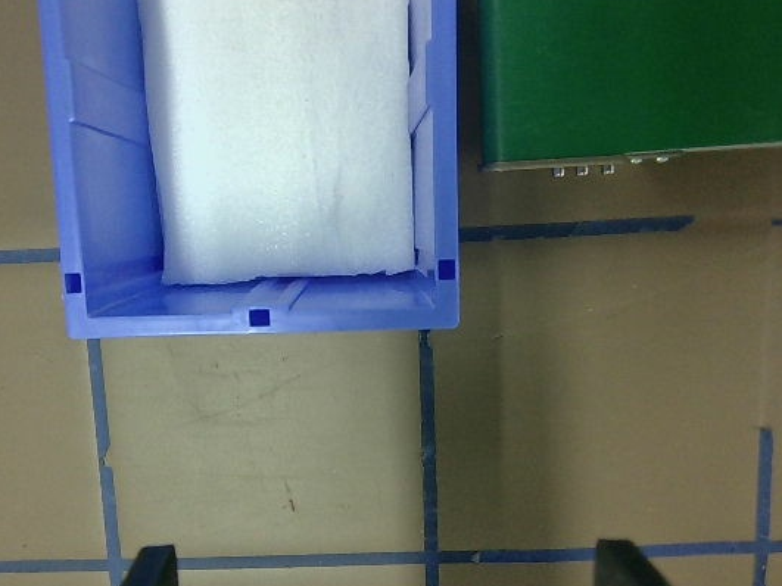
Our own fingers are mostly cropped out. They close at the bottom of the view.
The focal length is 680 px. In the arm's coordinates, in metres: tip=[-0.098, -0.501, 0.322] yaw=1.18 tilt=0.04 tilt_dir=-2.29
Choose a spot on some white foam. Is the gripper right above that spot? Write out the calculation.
White foam: at (276, 59)
Spot straight below the gripper: (366, 350)
Gap right in the picture ≈ -0.054 m
Gap up in the picture ≈ 0.192 m
Picture right, in the arm's axes = (cos(yaw), sin(yaw)) = (cos(1.18), sin(1.18)) = (0.381, 0.925)
Picture up, in the arm's axes = (-sin(yaw), cos(yaw)) = (-0.925, 0.381)
Move = gap right × picture right + gap up × picture up = -0.054 × (0.381, 0.925) + 0.192 × (-0.925, 0.381) = (-0.198, 0.023) m
New position = tip + move = (-0.098, -0.501) + (-0.198, 0.023) = (-0.296, -0.478) m
Distance to move = √((-0.198)² + 0.023²) = 0.199 m
Lined up (within 0.02 m)? 0.199 ≥ 0.02, so no
